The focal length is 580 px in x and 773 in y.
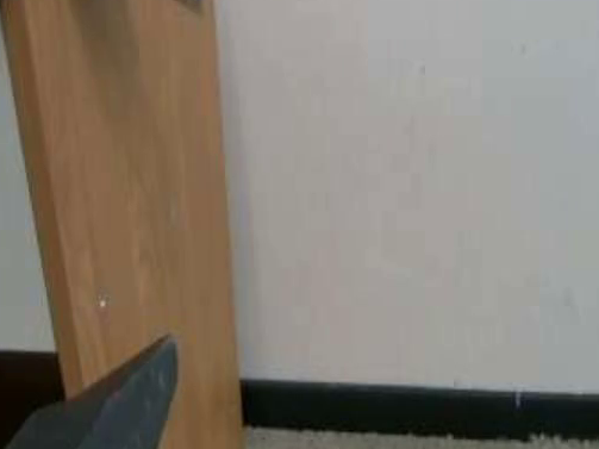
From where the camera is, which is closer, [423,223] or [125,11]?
[125,11]

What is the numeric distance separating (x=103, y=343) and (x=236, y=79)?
0.341 metres

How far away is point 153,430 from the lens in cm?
11.7

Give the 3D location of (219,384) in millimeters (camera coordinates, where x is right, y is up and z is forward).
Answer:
(-85, -131, 639)

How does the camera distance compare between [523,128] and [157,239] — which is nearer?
[157,239]

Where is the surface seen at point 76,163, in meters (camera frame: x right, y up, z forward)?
(-0.126, 0.025, 0.352)

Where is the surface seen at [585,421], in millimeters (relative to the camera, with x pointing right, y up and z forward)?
(389, -200, 738)

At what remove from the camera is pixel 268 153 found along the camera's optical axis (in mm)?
688

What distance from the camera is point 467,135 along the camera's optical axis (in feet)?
2.160

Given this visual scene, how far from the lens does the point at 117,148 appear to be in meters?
0.403

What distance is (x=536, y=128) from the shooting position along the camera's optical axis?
2.122ft

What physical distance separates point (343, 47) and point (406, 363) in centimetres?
31.4

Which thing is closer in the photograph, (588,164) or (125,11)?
(125,11)

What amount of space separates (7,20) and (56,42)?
0.029m

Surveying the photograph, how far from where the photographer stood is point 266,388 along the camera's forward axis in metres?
0.770

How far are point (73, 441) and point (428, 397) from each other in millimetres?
707

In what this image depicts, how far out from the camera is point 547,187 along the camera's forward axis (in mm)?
664

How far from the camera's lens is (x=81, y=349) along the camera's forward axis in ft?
1.176

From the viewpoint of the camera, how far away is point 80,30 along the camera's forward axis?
14.04 inches

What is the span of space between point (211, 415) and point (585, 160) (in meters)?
0.473

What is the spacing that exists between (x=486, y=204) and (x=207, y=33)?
0.344 m
